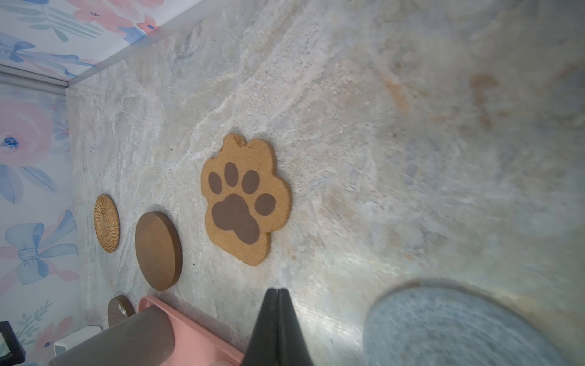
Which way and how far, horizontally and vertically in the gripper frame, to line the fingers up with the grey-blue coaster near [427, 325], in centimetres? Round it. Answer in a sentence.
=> It's 10 centimetres right and 5 centimetres down.
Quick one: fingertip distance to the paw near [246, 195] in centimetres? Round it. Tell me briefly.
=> approx 12 centimetres
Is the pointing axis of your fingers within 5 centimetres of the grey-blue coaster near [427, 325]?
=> nope
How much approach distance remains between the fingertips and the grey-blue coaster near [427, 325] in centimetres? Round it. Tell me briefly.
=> 2 centimetres forward.
